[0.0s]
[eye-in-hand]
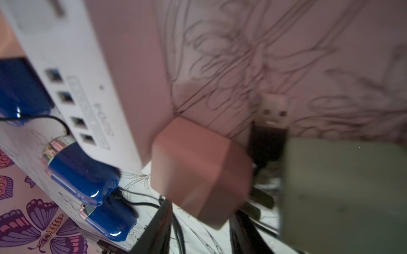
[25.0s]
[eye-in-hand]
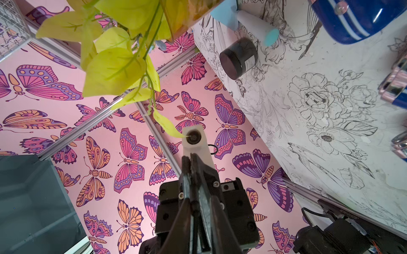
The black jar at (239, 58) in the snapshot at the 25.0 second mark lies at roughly 313 mm from the camera.
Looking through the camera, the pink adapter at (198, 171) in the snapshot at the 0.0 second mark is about 64 mm away.
